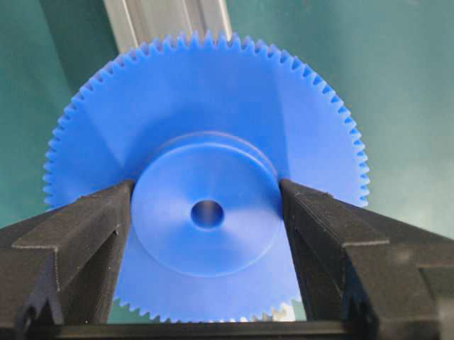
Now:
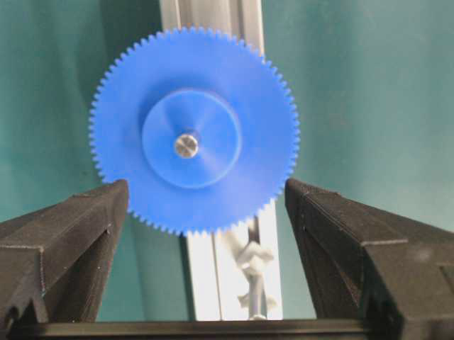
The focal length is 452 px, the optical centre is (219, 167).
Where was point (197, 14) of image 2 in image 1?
[152, 15]
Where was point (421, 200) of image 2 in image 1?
[430, 180]
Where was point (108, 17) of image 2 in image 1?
[56, 27]
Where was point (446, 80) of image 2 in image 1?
[447, 46]
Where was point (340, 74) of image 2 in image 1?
[326, 56]
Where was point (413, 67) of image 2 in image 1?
[409, 37]
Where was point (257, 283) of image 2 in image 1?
hidden
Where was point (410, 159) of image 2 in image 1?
[413, 138]
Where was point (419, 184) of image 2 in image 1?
[426, 163]
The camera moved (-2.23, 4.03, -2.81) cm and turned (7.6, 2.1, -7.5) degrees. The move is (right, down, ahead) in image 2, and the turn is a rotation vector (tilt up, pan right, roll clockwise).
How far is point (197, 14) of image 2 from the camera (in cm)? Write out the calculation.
Same point in image 1: (152, 15)
Lens distortion: small
Corrected for the turn = (152, 15) rotated by (-7.6, -2.1, 7.5) degrees = (154, 70)
Disparity in y = 70 - 14 = 56 px
Pixels from centre = 70 - 167 = -97 px
Depth = (focal length * move down - pixels from centre * move ahead) / disparity = (452 * 4.03 - (-97) * (-2.81)) / 56 = (1821.56 - 272.57) / 56 = 1548.99 / 56 = 27.7 cm
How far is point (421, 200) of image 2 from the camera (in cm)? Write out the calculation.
Same point in image 1: (430, 180)
Lens distortion: small
Corrected for the turn = (430, 180) rotated by (-7.6, -2.1, 7.5) degrees = (406, 266)
Disparity in y = 266 - 200 = 66 px
Pixels from centre = 266 - 167 = 99 px
Depth = (focal length * move down - pixels from centre * move ahead) / disparity = (452 * 4.03 - 99 * (-2.81)) / 66 = (1821.56 - (-278.19)) / 66 = 2099.75 / 66 = 31.8 cm
